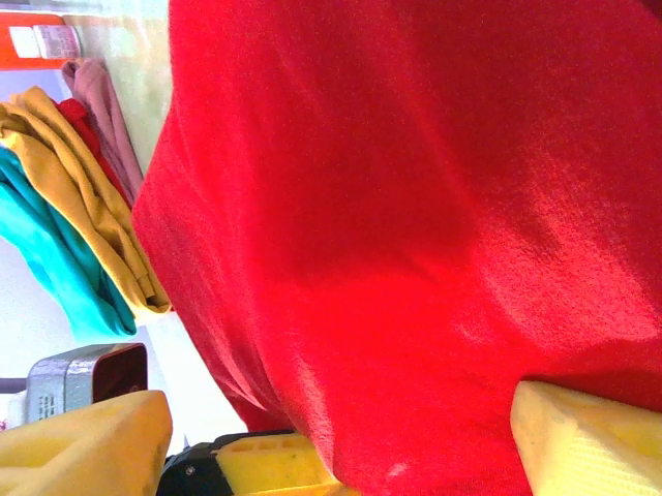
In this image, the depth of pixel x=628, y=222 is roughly 6.7 cm.
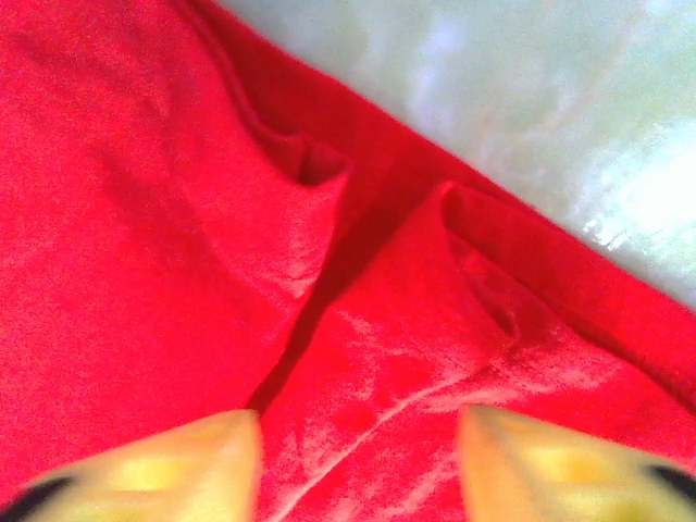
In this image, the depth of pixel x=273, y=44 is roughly 8.2 cm.
